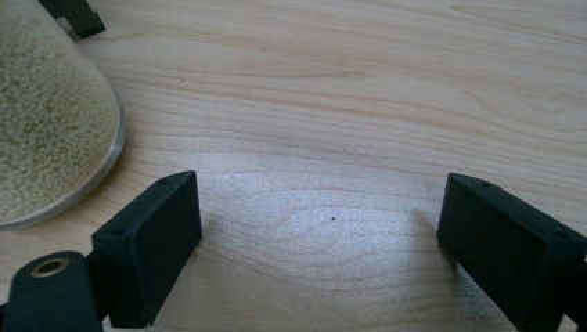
Find the distance between the jar located at (47, 118) and the camera. Use inches.

2.4 inches

Give the depth of pixel (234, 259) relative to the camera. Use inches.

2.8 inches

How far away from the viewer does pixel (53, 190) sit? Use inches.

2.6 inches

Of the two, pixel (400, 313) and pixel (456, 111), which is closest to the camera?

Pixel (400, 313)

